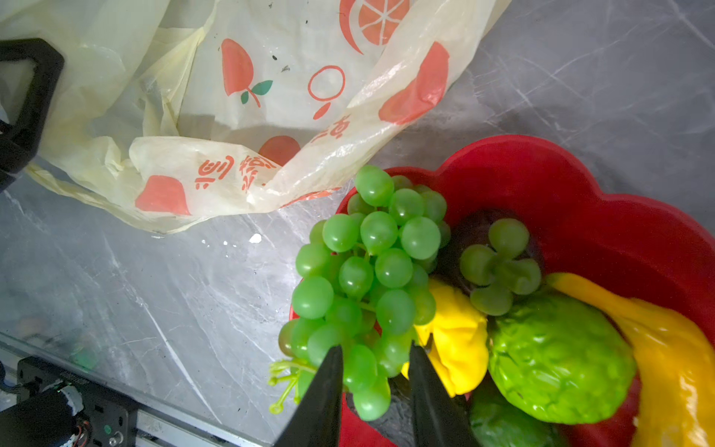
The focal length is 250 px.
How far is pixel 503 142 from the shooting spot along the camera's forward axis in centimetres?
14.0

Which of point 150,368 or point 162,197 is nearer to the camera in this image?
point 162,197

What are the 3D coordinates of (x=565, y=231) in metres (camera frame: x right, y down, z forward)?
(0.121, 0.009, 0.158)

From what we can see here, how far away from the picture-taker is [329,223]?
133 mm

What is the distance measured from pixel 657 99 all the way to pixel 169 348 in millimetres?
474

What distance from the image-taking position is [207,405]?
0.269 m

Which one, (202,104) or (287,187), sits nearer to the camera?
(287,187)

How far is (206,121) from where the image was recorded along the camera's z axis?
9.81 inches

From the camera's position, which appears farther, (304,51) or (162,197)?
(304,51)

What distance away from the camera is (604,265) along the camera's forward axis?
155 mm

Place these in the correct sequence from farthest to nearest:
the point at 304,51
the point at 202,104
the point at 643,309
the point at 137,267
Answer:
the point at 137,267
the point at 202,104
the point at 304,51
the point at 643,309

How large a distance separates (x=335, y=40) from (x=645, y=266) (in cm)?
25.8

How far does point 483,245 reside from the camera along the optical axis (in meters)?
0.140

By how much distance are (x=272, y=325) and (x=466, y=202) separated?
8.14 inches

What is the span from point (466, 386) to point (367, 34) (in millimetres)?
243

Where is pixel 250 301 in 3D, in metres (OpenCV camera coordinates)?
(-0.121, 0.079, 0.248)

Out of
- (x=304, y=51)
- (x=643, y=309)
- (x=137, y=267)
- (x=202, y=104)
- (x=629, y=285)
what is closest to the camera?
(x=643, y=309)

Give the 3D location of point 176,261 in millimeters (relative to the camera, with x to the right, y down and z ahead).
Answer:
(-210, 46, 269)

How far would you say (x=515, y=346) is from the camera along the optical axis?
0.447 ft

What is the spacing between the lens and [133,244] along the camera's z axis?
0.928 ft

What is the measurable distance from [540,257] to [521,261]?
0.021 metres

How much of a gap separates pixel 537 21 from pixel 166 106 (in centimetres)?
34.0

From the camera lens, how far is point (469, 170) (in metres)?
0.154
